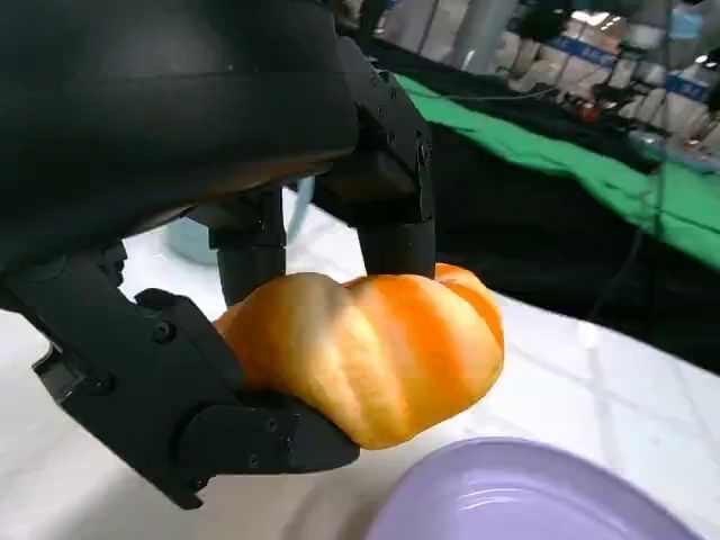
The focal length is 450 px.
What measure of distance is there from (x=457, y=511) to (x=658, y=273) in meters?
0.516

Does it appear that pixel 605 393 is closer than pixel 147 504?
No

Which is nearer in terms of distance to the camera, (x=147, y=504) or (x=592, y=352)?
(x=147, y=504)

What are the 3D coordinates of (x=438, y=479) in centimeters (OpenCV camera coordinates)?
(3.3, 9.6, 20.3)

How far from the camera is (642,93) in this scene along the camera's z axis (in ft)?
2.830

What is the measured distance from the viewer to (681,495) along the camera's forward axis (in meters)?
0.272

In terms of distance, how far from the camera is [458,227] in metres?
0.620

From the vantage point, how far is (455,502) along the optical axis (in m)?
0.203

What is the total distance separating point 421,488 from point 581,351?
0.252 m

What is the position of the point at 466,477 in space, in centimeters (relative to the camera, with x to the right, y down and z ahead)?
(4.8, 9.9, 21.1)

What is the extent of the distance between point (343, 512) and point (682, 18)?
100.4cm

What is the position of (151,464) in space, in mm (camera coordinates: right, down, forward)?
(-37, 33, 75)

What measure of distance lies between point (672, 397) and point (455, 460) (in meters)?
0.270

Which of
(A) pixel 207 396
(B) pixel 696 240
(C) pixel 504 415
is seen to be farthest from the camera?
(B) pixel 696 240

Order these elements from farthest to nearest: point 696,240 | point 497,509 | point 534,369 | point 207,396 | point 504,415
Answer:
point 696,240 → point 534,369 → point 504,415 → point 497,509 → point 207,396

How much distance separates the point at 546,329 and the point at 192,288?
0.300m

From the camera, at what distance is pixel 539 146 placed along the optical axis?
0.648 metres

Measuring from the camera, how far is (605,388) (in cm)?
34.8

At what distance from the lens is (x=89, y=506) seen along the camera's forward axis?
6.50 inches

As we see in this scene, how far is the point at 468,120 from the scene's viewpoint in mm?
673

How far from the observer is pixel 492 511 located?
20.8 cm

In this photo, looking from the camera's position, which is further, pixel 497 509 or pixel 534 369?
pixel 534 369

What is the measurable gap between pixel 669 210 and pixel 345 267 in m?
0.454
